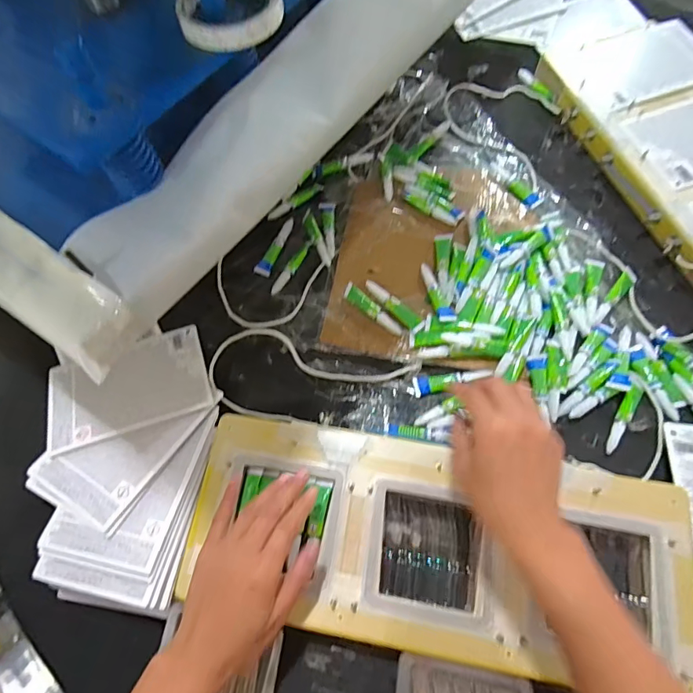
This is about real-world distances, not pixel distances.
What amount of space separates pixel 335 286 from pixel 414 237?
0.371ft

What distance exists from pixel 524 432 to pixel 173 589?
1.074ft

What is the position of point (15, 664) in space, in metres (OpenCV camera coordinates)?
(-0.368, 0.353, 0.501)

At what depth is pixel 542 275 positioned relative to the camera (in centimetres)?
53.9

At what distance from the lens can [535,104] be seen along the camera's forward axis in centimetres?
66.6

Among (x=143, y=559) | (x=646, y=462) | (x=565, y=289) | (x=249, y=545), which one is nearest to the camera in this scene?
(x=249, y=545)

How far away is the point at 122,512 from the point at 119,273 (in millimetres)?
216

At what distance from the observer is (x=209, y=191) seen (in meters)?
0.41

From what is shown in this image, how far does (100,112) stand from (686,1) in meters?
2.47

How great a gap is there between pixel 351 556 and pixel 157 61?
449 mm

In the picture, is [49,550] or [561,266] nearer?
[49,550]

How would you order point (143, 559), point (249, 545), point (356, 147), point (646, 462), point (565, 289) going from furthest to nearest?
point (356, 147) → point (565, 289) → point (646, 462) → point (143, 559) → point (249, 545)

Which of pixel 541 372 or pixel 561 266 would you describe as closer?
pixel 541 372

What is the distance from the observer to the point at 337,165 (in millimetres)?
625

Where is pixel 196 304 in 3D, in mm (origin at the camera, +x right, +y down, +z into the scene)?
(-181, -51, 561)

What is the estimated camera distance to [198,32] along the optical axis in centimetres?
39.5

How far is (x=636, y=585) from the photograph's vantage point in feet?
1.33

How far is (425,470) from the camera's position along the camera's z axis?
44.0cm

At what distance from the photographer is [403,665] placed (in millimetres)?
390

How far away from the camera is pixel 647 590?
40.1 cm

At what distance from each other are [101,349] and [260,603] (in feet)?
0.78

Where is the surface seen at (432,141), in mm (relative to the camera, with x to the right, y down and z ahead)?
(113, -272, 639)

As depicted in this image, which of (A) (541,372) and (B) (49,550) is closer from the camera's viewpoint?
(B) (49,550)
